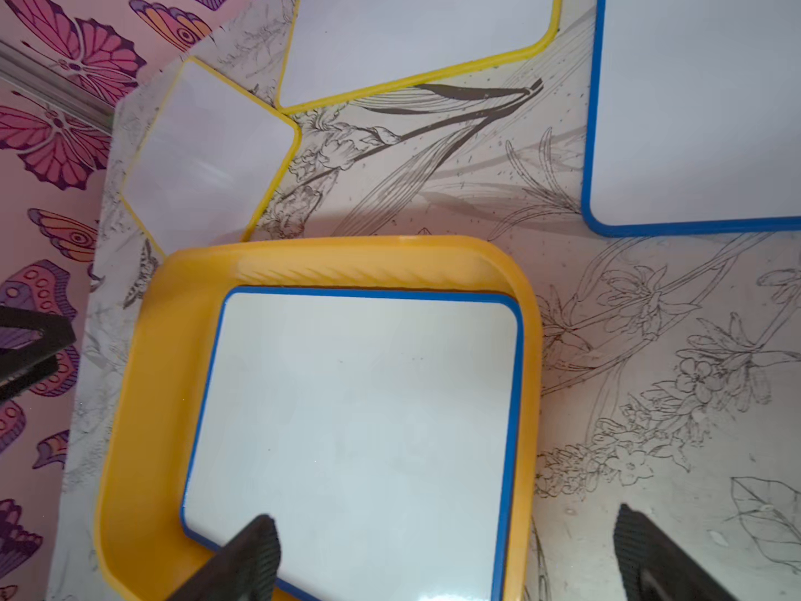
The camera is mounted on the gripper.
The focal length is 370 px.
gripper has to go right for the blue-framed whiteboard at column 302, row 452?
No.
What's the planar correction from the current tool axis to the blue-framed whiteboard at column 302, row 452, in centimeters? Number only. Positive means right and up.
[-11.8, -13.2]
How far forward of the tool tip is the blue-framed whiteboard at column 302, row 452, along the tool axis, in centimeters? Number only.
16.3
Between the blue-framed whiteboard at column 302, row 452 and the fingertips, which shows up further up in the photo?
The blue-framed whiteboard at column 302, row 452.
